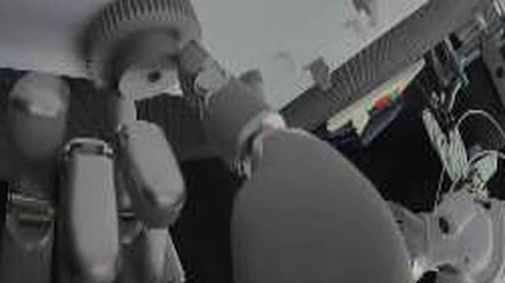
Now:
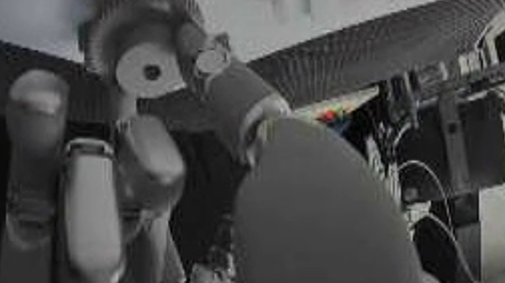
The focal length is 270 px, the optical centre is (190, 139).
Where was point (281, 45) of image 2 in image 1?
[353, 53]
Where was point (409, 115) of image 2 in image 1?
[458, 75]
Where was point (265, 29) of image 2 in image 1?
[345, 45]
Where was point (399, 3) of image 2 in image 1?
out of view
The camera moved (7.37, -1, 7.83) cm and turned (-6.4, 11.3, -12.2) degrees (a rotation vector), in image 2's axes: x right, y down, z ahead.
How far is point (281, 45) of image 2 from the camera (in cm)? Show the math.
In image 1: (353, 53)
Lens distortion: too large to triangulate
Depth ≈ 24.3 cm
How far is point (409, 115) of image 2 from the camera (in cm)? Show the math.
In image 1: (458, 75)
Lens distortion: too large to triangulate
Depth ≈ 85.6 cm
